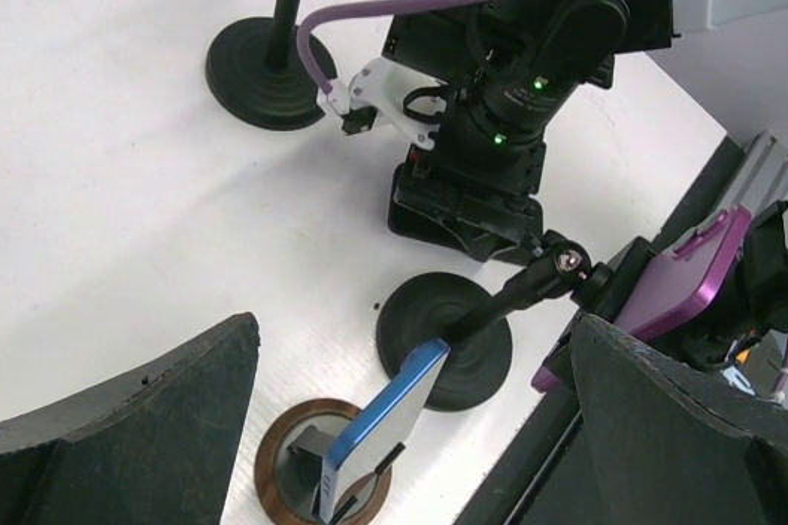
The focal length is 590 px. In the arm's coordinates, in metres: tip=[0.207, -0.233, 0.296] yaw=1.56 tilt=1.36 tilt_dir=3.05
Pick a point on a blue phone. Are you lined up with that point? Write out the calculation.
Blue phone: pixel (388, 421)
Going straight down, the gripper lands at: (270, 460)
Gap right in the picture: about 0.024 m
Gap up in the picture: about -0.005 m, ignoring height (the point only appears above the landing spot because of the viewpoint)
Picture right, in the arm's axes = (cos(yaw), sin(yaw)) = (cos(1.56), sin(1.56)) = (0.011, 1.000)
Picture up, in the arm's axes = (-sin(yaw), cos(yaw)) = (-1.000, 0.011)
Move = gap right * picture right + gap up * picture up = 0.024 * (0.011, 1.000) + (-0.005) * (-1.000, 0.011) = (0.005, 0.024) m
New position = tip + move = (0.207, -0.233) + (0.005, 0.024) = (0.212, -0.209) m
Distance to move = sqrt(0.005^2 + 0.024^2) = 0.025 m
Lined up (within 0.02 m)? 0.025 >= 0.02, so no
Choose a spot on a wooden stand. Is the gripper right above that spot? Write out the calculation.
Wooden stand: pixel (284, 472)
Going straight down, the gripper lands at: (270, 460)
Gap right in the picture: about 0.009 m
Gap up in the picture: about -0.007 m
Picture right, in the arm's axes = (cos(yaw), sin(yaw)) = (cos(1.56), sin(1.56)) = (0.011, 1.000)
Picture up, in the arm's axes = (-sin(yaw), cos(yaw)) = (-1.000, 0.011)
Move = gap right * picture right + gap up * picture up = 0.009 * (0.011, 1.000) + (-0.007) * (-1.000, 0.011) = (0.007, 0.009) m
New position = tip + move = (0.207, -0.233) + (0.007, 0.009) = (0.214, -0.224) m
Distance to move = sqrt(0.007^2 + 0.009^2) = 0.011 m
Lined up (within 0.02 m)? 0.011 < 0.02, so yes
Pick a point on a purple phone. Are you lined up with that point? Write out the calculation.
Purple phone: pixel (676, 290)
Going straight down, the gripper lands at: (270, 460)
Gap right in the picture: about 0.134 m
Gap up in the picture: about 0.048 m
Picture right, in the arm's axes = (cos(yaw), sin(yaw)) = (cos(1.56), sin(1.56)) = (0.011, 1.000)
Picture up, in the arm's axes = (-sin(yaw), cos(yaw)) = (-1.000, 0.011)
Move = gap right * picture right + gap up * picture up = 0.134 * (0.011, 1.000) + 0.048 * (-1.000, 0.011) = (-0.047, 0.135) m
New position = tip + move = (0.207, -0.233) + (-0.047, 0.135) = (0.160, -0.098) m
Distance to move = sqrt((-0.047)^2 + 0.135^2) = 0.143 m
Lined up (within 0.02 m)? 0.143 >= 0.02, so no
